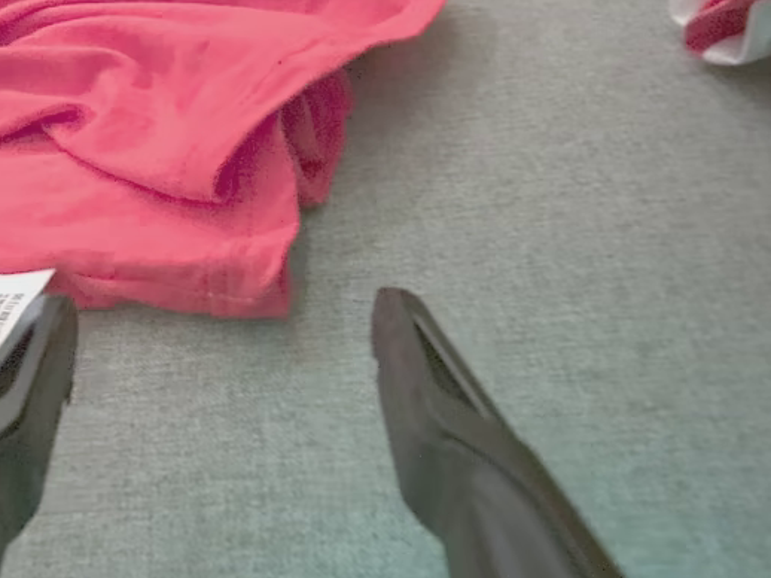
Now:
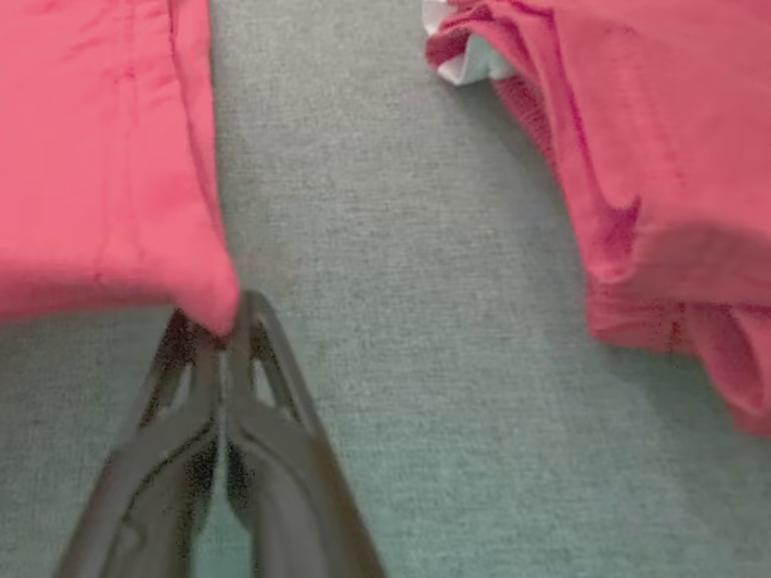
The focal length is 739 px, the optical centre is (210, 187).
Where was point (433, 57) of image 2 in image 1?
[696, 43]
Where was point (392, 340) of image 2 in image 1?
[730, 339]
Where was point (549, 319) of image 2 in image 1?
out of view
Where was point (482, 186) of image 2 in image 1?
out of view
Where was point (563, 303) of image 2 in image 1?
out of view
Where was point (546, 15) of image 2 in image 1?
out of view
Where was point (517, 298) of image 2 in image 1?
out of view
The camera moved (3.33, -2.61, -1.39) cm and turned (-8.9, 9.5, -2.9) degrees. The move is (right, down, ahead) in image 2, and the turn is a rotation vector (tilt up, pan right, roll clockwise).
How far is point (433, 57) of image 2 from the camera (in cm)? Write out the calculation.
Same point in image 1: (696, 43)
Lens distortion: small
Without the rotation = (696, 43) rotated by (8.9, -9.5, 2.9) degrees = (560, -41)
Parallax in x = 560 − 433 = 127 px
Pixels from centre = 560 − 210 = 350 px
Depth = (focal length × move right − pixels from centre × move ahead) ÷ parallax = (739 × 3.33 − 350 × (-1.39)) ÷ 127 = (2460.87 − (-486.5)) ÷ 127 = 2947.37 ÷ 127 = 23.2 cm
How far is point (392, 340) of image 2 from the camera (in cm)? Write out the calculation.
Same point in image 1: (730, 339)
Lens distortion: small
Without the rotation = (730, 339) rotated by (8.9, -9.5, 2.9) degrees = (552, 234)
Parallax in x = 552 − 392 = 160 px
Pixels from centre = 552 − 210 = 342 px
Depth = (focal length × move right − pixels from centre × move ahead) ÷ parallax = (739 × 3.33 − 342 × (-1.39)) ÷ 160 = (2460.87 − (-475.38)) ÷ 160 = 2936.25 ÷ 160 = 18.4 cm
